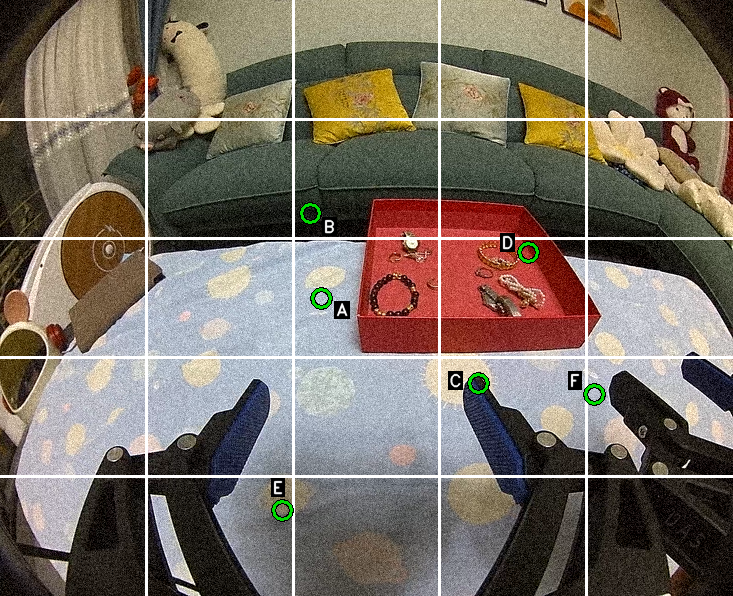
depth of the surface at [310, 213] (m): 0.928
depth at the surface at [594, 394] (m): 0.202
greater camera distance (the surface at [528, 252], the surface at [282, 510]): surface at [528, 252]
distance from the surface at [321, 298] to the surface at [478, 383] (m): 0.243
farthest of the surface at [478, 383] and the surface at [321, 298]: surface at [321, 298]
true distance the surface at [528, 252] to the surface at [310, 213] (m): 0.751
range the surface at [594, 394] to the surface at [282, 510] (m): 0.293
